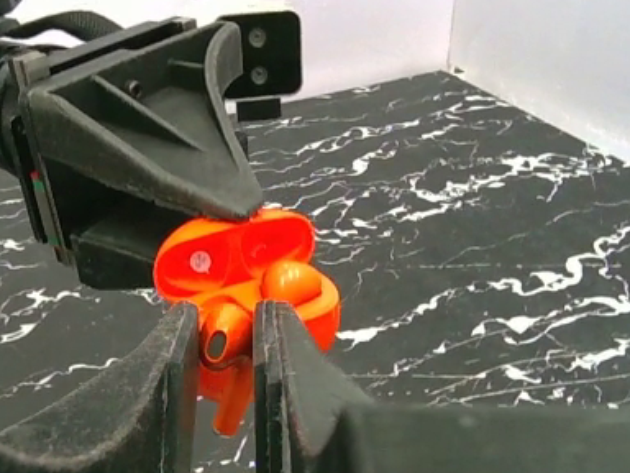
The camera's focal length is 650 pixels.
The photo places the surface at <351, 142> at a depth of 26.7 inches.
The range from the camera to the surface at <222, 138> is 8.1 inches.
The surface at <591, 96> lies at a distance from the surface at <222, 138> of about 23.6 inches.
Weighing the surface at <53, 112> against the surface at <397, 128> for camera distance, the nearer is the surface at <53, 112>.
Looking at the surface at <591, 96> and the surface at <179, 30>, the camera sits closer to the surface at <179, 30>.
